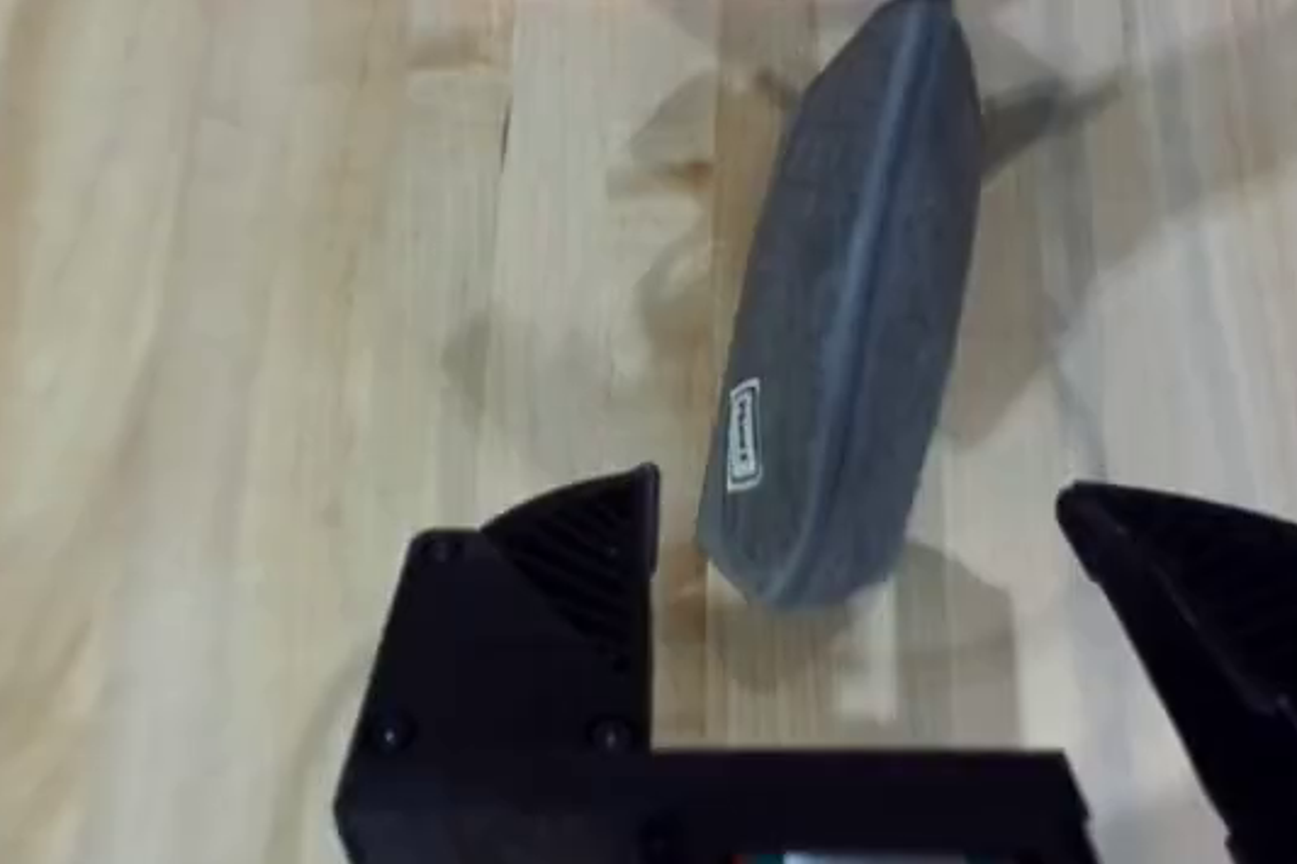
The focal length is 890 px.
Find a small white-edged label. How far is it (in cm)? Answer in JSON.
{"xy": [748, 395], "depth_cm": 26.3}
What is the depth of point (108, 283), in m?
0.369
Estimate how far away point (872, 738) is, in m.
0.328
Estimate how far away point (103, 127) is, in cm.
38.6
